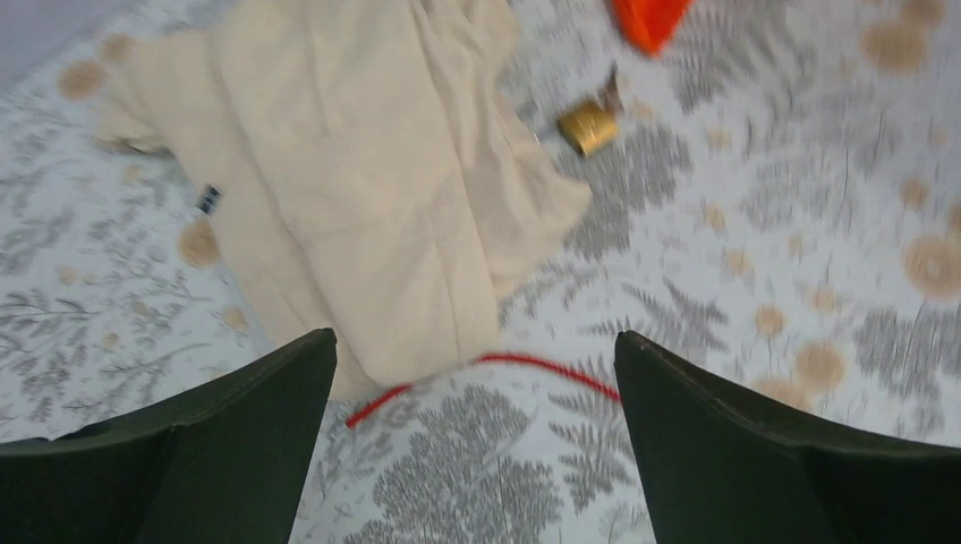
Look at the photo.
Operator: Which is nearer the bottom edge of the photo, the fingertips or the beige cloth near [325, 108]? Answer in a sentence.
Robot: The fingertips are closer to the bottom edge than the beige cloth near [325, 108].
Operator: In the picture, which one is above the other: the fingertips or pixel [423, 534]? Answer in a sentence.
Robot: The fingertips appear above pixel [423, 534] in the picture.
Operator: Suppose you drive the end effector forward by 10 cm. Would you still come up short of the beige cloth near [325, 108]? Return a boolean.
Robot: True
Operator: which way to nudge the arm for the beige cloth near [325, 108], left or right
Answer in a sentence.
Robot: The beige cloth near [325, 108] is positioned to the gripper's left.
